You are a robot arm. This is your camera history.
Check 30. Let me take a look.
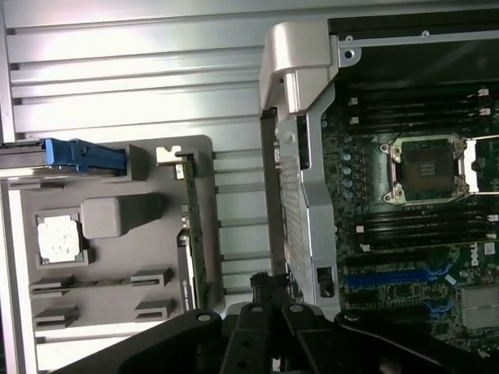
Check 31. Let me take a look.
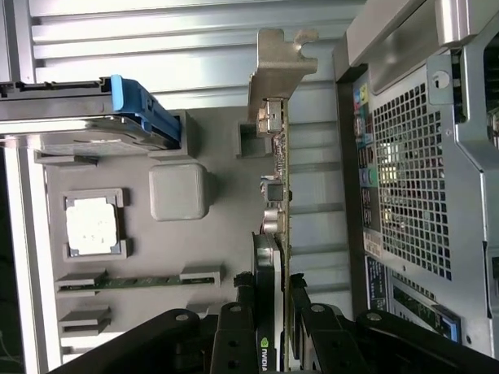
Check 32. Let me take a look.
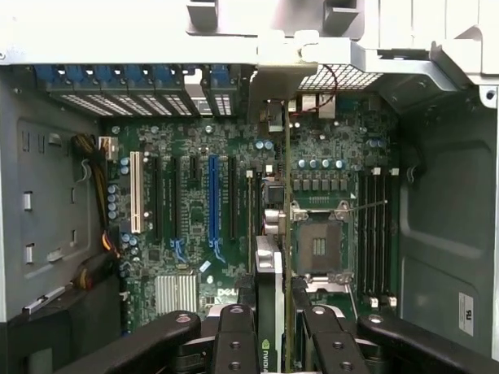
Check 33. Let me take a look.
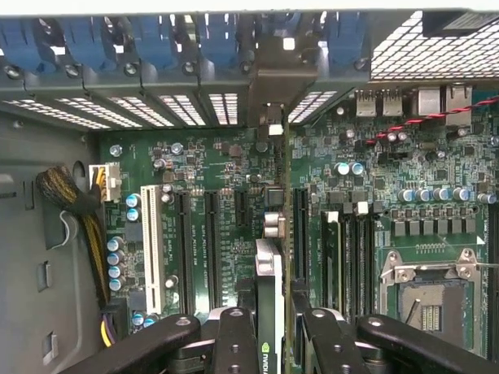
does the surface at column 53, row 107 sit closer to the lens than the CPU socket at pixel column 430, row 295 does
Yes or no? Yes
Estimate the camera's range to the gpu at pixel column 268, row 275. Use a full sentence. The distance from the camera to the gpu at pixel column 268, row 275 is 13.1 cm.
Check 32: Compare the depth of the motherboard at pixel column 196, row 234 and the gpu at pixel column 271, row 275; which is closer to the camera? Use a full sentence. Between the motherboard at pixel column 196, row 234 and the gpu at pixel column 271, row 275, the one closer to the camera is the gpu.
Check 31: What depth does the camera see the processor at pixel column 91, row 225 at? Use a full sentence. The scene depth at the processor at pixel column 91, row 225 is 28.7 cm.
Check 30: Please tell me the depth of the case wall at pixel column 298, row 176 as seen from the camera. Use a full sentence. Measured from the camera, the case wall at pixel column 298, row 176 is 22.7 cm away.
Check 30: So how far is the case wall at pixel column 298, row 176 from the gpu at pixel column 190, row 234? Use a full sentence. The Euclidean distance from the case wall at pixel column 298, row 176 to the gpu at pixel column 190, row 234 measures 11.8 cm.
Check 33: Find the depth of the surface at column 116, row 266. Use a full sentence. The surface at column 116, row 266 is at a depth of 21.6 cm.
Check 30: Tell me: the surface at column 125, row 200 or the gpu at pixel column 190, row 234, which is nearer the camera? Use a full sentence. Of the surface at column 125, row 200 and the gpu at pixel column 190, row 234, nearest the camera position is the surface at column 125, row 200.
